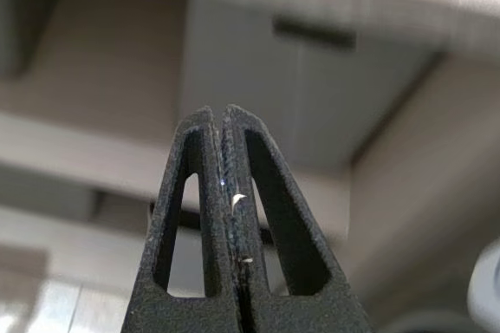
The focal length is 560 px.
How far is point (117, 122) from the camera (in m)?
0.75
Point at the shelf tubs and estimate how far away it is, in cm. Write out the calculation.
Pixel: (300, 81)
Edge pixels: (182, 66), (387, 112)
Span in pixels = √((387 − 182)² + (112 − 66)²) = 210 px
Actual span ≈ 22.4 cm
Distance from the camera = focal length × actual span ÷ span in pixels = 560 × 22.4 ÷ 210 = 59.7 cm
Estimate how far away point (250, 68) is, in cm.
57.6
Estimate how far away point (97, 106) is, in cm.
76.2
